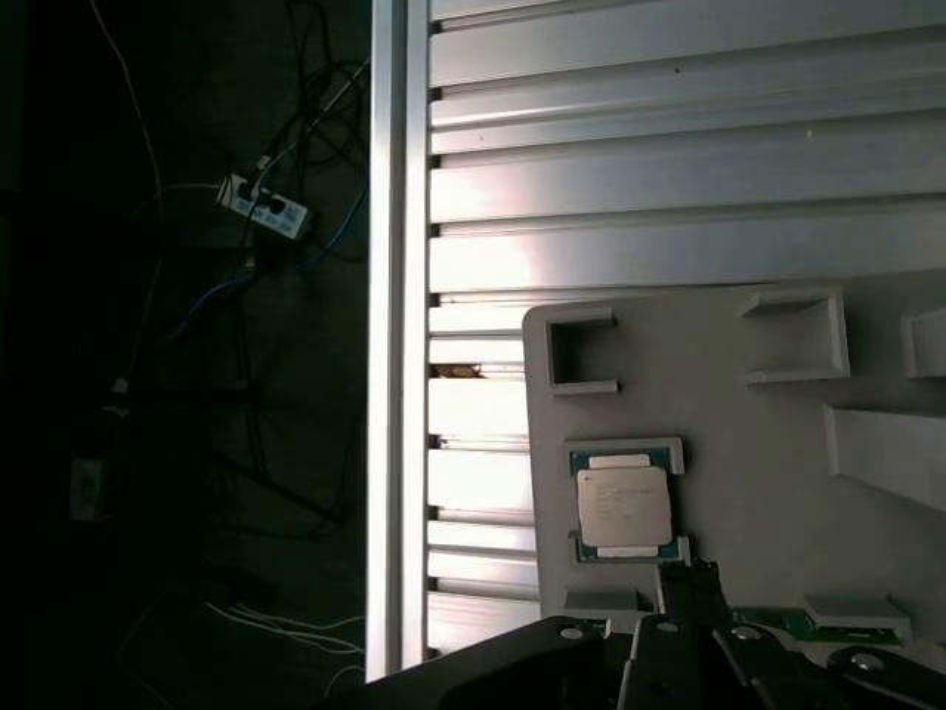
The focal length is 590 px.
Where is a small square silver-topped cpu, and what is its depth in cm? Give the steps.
Location: (623, 502)
Opposite edges: (578, 509), (668, 505)
Size in the image = √((668 - 578)² + (509 - 505)²) = 90 px
True size ≈ 4.2 cm
Distance from the camera = focal length × true size / size in the image = 590 × 4.2 / 90 = 27.5 cm
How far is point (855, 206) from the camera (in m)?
0.278
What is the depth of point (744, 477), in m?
0.277
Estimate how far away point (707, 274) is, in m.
0.288
